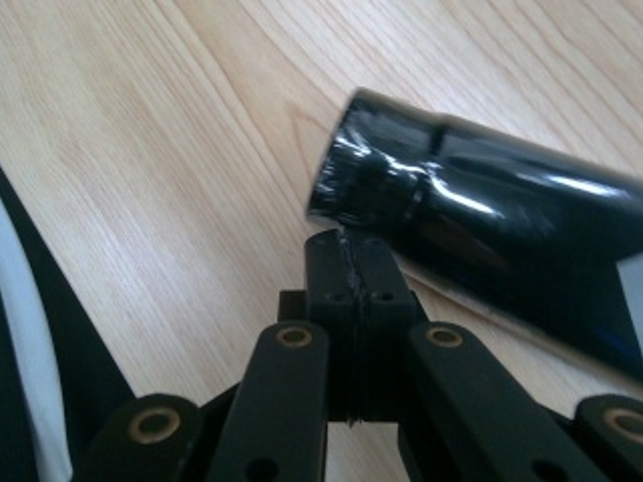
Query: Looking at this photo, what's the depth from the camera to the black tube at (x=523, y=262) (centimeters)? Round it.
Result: 11 centimetres
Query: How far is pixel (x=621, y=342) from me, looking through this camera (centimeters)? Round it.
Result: 10 centimetres
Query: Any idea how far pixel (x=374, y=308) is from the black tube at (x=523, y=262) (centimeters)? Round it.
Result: 5 centimetres
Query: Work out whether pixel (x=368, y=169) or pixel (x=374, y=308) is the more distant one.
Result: pixel (x=368, y=169)
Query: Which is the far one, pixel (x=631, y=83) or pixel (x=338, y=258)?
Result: pixel (x=631, y=83)
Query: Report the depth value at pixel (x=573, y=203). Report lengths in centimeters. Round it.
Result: 10 centimetres
